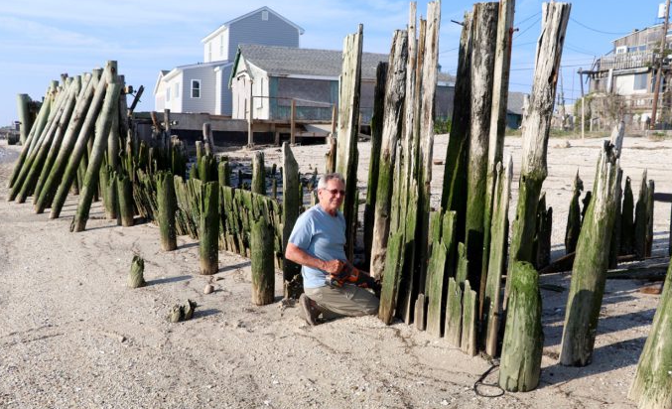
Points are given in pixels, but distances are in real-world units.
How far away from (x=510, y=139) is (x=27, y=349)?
1802 cm

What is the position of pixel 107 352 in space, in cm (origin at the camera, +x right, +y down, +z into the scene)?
(-163, 106, 465)

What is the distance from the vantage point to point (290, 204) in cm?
556

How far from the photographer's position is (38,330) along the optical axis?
16.9 ft

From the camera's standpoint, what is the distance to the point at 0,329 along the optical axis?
205 inches

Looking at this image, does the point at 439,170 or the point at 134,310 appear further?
the point at 439,170

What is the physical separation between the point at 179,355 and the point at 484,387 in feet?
6.89

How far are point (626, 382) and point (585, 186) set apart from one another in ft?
31.3

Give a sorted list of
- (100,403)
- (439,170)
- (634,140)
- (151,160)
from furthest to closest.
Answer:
(634,140) > (439,170) > (151,160) > (100,403)

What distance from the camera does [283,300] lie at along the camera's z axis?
5519 mm

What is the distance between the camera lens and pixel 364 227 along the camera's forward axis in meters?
5.93

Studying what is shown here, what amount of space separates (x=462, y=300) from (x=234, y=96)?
3013 centimetres

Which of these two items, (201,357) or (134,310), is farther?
(134,310)

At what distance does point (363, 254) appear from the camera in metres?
6.30

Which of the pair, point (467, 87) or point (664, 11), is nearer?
point (467, 87)

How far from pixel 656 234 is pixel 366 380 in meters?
5.67

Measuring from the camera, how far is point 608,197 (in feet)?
12.4

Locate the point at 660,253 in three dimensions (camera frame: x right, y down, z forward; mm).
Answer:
(3504, 530, 7080)

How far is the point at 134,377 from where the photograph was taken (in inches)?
166

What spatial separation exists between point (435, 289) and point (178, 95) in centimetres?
3347

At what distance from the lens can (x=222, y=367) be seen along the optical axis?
435 centimetres

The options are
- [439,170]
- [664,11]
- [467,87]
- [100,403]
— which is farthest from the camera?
[664,11]

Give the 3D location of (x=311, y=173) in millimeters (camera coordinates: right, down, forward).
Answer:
(-575, -724, 15111)
